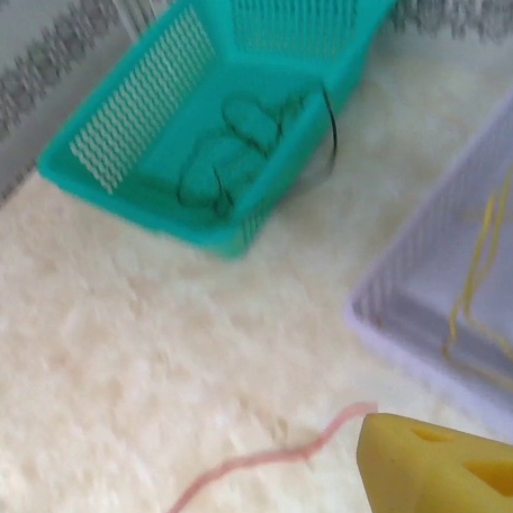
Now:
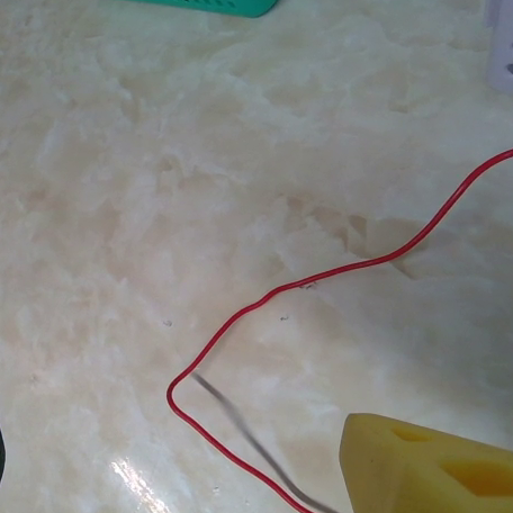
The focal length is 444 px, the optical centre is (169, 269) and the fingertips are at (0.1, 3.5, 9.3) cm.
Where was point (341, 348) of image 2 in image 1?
[267, 511]
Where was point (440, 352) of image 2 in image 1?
out of view
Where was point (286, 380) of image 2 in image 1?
out of view
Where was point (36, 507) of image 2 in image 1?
out of view
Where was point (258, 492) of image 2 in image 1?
out of view
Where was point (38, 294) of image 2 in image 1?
[55, 442]
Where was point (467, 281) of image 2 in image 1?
[344, 476]
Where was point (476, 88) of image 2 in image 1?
[355, 345]
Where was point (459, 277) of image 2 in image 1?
[340, 473]
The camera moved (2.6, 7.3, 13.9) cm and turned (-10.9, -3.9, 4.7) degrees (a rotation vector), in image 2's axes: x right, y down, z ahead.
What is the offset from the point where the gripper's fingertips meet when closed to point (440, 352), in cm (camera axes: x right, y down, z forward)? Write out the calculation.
Same point in image 1: out of view, so can't triangulate
Depth ≈ 20.0 cm
Right of the camera ≈ 12.4 cm
Down from the camera ≈ 3.8 cm
From the fingertips = (right, down, depth) − fingertips = (12.4, 3.8, 20.0) − (0.1, 3.5, 9.3) = (12.3, 0.3, 10.7) cm
If I closed now, would that point be between the fingertips? no
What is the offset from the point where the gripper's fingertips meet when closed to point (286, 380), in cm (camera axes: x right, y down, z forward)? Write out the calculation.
Same point in image 1: out of view, so can't triangulate
Depth ≈ 22.7 cm
Right of the camera = (x − centre x) × depth ÷ focal length = (286 − 169) × 22.7 ÷ 444 = 6.0 cm
Down from the camera = (y − centre y) × depth ÷ focal length = (380 − 269) × 22.7 ÷ 444 = 5.7 cm
From the fingertips = (right, down, depth) − fingertips = (6.0, 5.7, 22.7) − (0.1, 3.5, 9.3) = (5.9, 2.2, 13.4) cm
If I closed now, would that point be between the fingertips? no
